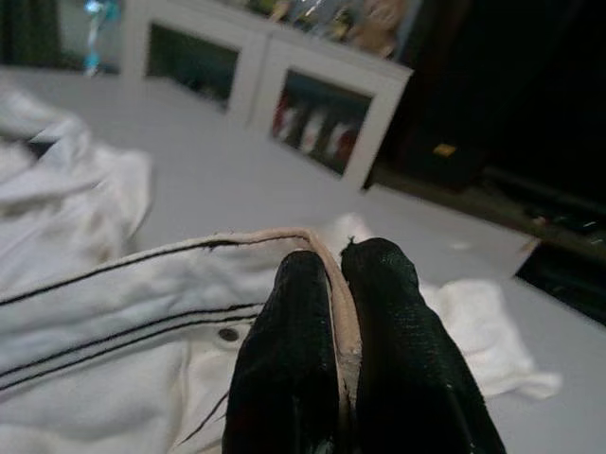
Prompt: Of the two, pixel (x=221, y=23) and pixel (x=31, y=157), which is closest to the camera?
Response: pixel (x=31, y=157)

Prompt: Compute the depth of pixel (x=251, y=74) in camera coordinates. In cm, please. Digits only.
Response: 103.8

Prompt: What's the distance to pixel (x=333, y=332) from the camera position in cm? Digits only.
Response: 7.2

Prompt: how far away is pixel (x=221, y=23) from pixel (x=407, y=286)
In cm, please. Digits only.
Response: 106.9

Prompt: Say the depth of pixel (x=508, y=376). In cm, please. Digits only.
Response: 36.8

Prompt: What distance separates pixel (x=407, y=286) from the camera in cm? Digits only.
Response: 7.6

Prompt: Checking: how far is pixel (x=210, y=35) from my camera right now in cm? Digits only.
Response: 99.4

